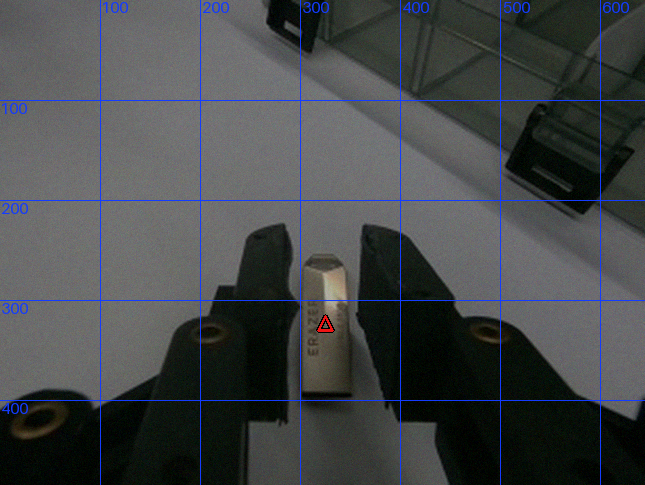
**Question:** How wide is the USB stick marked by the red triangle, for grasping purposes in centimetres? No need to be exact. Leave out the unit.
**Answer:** 1

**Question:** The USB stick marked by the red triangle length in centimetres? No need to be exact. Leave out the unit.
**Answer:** 3

